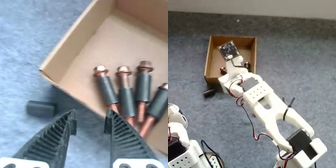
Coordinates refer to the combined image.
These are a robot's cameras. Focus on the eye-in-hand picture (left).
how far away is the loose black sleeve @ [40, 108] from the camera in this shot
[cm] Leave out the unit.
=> 18.9
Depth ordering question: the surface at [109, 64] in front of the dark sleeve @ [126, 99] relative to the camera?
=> no
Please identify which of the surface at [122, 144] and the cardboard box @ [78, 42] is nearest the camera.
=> surface at [122, 144]
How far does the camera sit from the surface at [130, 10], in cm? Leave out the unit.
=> 22.2
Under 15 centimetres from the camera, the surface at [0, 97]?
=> no
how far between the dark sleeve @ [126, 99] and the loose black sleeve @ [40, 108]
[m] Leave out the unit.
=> 0.101
